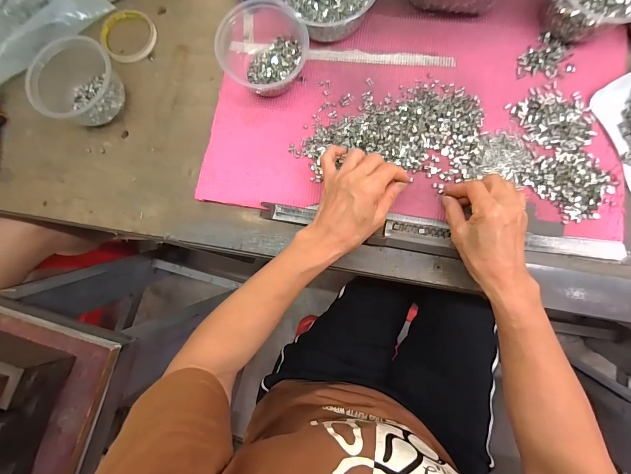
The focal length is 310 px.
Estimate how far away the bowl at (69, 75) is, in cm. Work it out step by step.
Opposite edges: (25, 85), (124, 86)
Actual size: about 13.9 cm
Apparent size = sqrt((124 - 25)^2 + (86 - 85)^2) = 99 px
Distance = focal length * actual size / apparent size = 310 * 13.9 / 99 = 43.5 cm
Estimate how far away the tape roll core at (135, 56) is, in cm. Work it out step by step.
Opposite edges: (99, 36), (157, 36)
Actual size: about 8.8 cm
Apparent size = 157 - 99 = 58 px
Distance = focal length * actual size / apparent size = 310 * 8.8 / 58 = 47.0 cm
